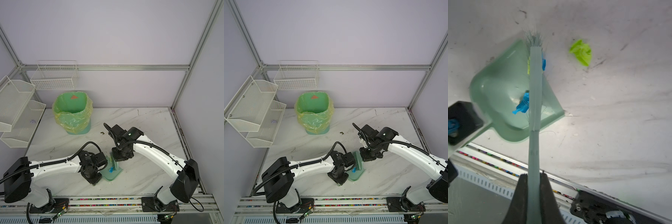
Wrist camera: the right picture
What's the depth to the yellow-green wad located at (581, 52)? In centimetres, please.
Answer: 20.6
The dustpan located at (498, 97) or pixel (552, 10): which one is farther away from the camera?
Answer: dustpan located at (498, 97)
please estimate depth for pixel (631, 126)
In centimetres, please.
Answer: 25.5
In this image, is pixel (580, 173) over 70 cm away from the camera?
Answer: no
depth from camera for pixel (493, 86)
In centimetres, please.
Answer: 22.2
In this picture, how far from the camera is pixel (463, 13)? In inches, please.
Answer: 7.1
